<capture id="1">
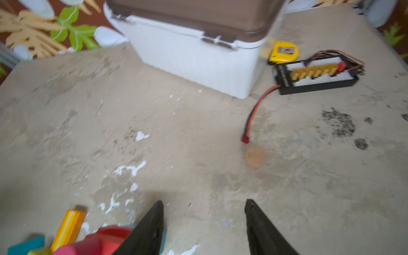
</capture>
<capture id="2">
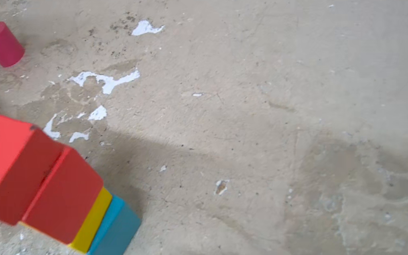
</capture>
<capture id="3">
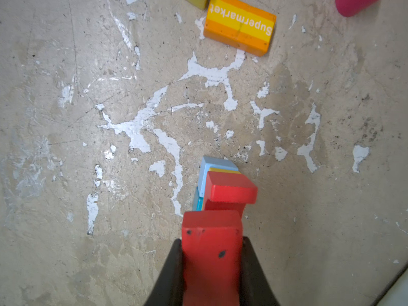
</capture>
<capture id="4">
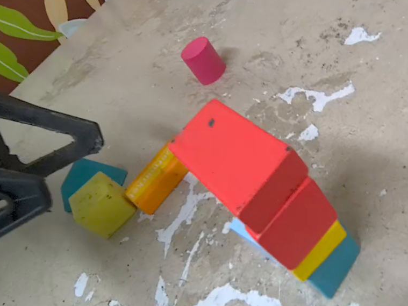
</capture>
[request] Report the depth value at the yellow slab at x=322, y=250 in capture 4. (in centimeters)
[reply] 15.6 cm
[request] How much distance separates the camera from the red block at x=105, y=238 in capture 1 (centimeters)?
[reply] 16.2 cm
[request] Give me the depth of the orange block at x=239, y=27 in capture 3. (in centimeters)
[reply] 14.5 cm
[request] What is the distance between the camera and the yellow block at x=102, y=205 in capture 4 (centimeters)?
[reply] 30.0 cm
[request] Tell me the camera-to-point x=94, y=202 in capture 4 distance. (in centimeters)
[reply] 29.8 cm
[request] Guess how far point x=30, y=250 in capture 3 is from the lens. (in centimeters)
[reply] 17.3 cm
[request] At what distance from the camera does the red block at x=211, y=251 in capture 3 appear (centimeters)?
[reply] 8.3 cm
